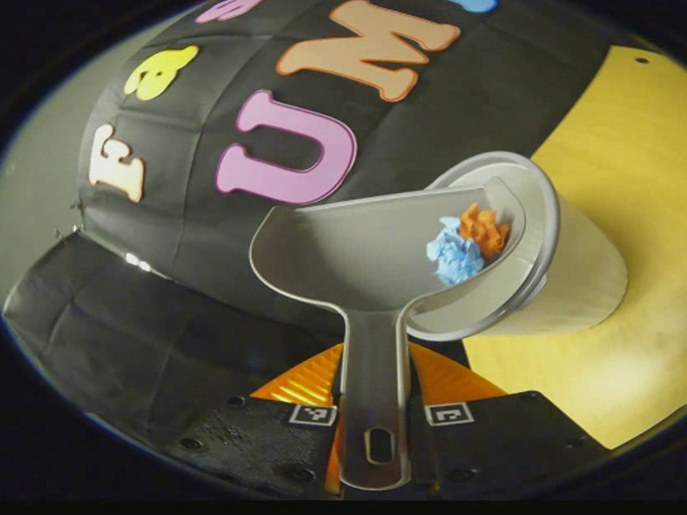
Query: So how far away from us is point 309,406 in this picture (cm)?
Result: about 7.3 centimetres
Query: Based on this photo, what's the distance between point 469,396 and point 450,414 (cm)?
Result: about 2.2 centimetres
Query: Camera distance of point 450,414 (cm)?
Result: about 6.2 centimetres
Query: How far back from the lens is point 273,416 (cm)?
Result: about 6.8 centimetres
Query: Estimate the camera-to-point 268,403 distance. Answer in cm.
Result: about 7.4 centimetres
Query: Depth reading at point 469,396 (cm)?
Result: about 7.8 centimetres
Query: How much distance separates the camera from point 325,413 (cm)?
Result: about 6.9 centimetres
